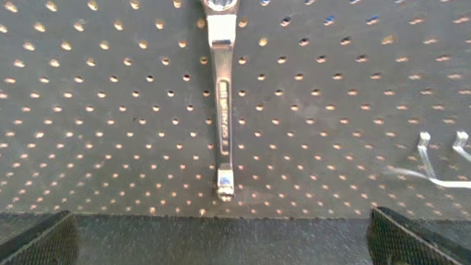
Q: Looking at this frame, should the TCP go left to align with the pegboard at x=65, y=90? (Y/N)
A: Y
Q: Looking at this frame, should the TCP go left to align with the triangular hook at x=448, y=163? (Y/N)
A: N
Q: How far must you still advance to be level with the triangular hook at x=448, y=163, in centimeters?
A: Along the gripper's pointing direction, the triangular hook at x=448, y=163 lies ahead of the fingertips by 14.9 centimeters.
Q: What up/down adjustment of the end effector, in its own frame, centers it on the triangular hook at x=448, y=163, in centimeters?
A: For the arm to point straight at the triangular hook at x=448, y=163, its up/down shift in the gripper's own frame is 7.2 centimeters down.
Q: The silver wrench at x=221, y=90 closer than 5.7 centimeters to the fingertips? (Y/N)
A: N
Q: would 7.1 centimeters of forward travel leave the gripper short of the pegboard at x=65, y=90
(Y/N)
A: Y
